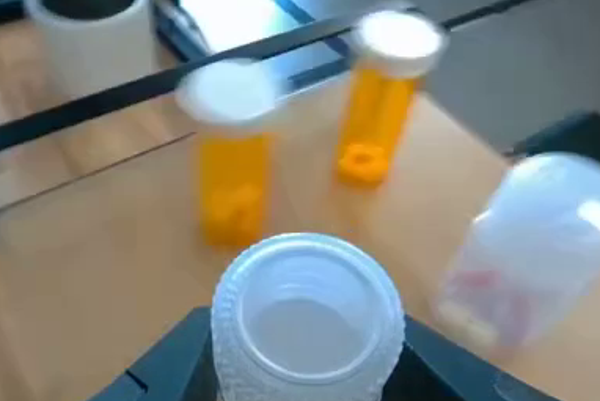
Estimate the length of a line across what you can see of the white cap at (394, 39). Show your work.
Actual size ~ 2.7 cm
Opposite edges: (362, 19), (434, 63)
Size in the image = sqrt((434 - 362)**2 + (63 - 19)**2) = 84 px
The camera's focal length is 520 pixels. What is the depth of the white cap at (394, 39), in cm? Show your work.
Distance = focal length * actual size / size in the image = 520 * 2.7 / 84 = 16.7 cm
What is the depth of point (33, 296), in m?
0.336
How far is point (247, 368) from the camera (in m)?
0.085
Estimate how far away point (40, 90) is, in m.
0.460
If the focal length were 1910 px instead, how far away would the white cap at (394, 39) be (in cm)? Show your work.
Distance = focal length * actual size / size in the image = 1910 * 2.7 / 84 = 61.4 cm
